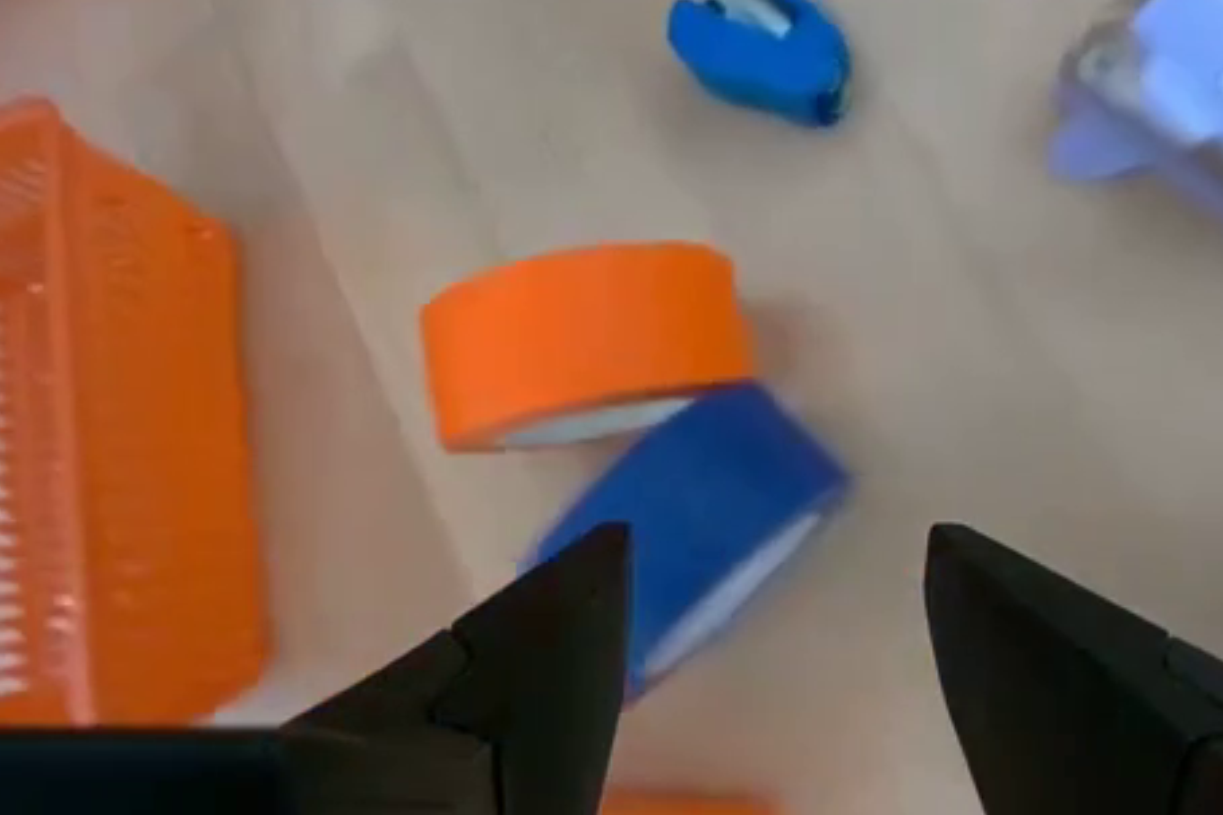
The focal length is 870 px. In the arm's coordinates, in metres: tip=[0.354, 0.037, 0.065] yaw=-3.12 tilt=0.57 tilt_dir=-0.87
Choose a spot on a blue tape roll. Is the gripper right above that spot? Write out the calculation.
Blue tape roll: pixel (689, 533)
Where the gripper would land: (881, 530)
Offset right in the image ≈ -0.018 m
Offset up in the image ≈ 0.002 m
Image right, in the arm's axes = (cos(yaw), sin(yaw)) = (cos(-3.12), sin(-3.12)) = (-1.000, -0.022)
Image up, in the arm's axes = (-sin(yaw), cos(yaw)) = (0.022, -1.000)
Move = offset right * image right + offset up * image up = -0.018 * (-1.000, -0.022) + 0.002 * (0.022, -1.000) = (0.018, -0.002) m
Goal = tip + move = (0.354, 0.037) + (0.018, -0.002) = (0.372, 0.035) m
Distance to move = sqrt(0.018^2 + (-0.002)^2) = 0.018 m
Lined up (within 0.02 m)? 0.018 < 0.02, so yes
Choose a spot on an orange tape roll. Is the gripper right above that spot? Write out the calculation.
Orange tape roll: pixel (587, 375)
Where the gripper would land: (881, 530)
Offset right in the image ≈ -0.035 m
Offset up in the image ≈ 0.027 m
Image right, in the arm's axes = (cos(yaw), sin(yaw)) = (cos(-3.12), sin(-3.12)) = (-1.000, -0.022)
Image up, in the arm's axes = (-sin(yaw), cos(yaw)) = (0.022, -1.000)
Move = offset right * image right + offset up * image up = -0.035 * (-1.000, -0.022) + 0.027 * (0.022, -1.000) = (0.036, -0.026) m
Goal = tip + move = (0.354, 0.037) + (0.036, -0.026) = (0.390, 0.011) m
Distance to move = sqrt(0.036^2 + (-0.026)^2) = 0.044 m
Lined up (within 0.02 m)? 0.044 >= 0.02, so no
